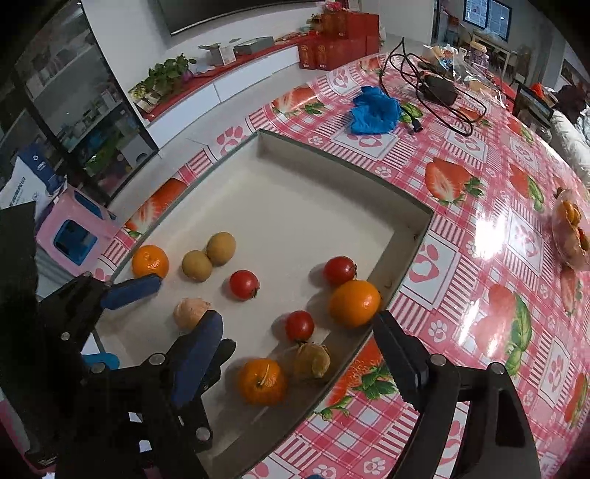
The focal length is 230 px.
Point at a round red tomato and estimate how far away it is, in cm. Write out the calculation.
Position in the image: (244, 285)
Edges: (237, 270), (251, 297)
Span in the image = √((251 - 237)² + (297 - 270)²) = 30 px
True span ≈ 2.3 cm
Depth = focal length × true span / span in the image = 230 × 2.3 / 30 = 17.6 cm
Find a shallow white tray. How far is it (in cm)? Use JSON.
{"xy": [295, 206], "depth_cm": 21.9}
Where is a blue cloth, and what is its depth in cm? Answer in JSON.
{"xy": [375, 114], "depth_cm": 27.1}
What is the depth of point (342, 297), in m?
0.148
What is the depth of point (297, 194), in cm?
22.5
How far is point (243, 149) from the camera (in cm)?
23.2
